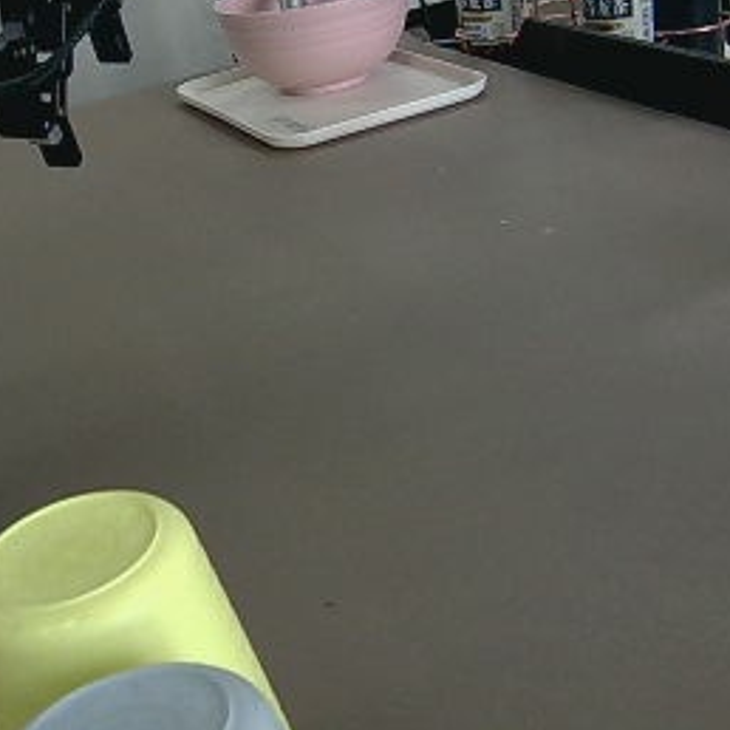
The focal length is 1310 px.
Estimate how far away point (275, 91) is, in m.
1.308
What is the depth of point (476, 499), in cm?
58.2
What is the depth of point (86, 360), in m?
0.800
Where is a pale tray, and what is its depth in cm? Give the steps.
Pixel: (411, 86)
Endpoints: (210, 113), (483, 85)
Span in the image = sqrt((483 - 210)^2 + (113 - 85)^2) = 274 px
Physical span ≈ 25.8 cm
Distance = focal length * physical span / span in the image = 1310 * 25.8 / 274 = 123.4 cm
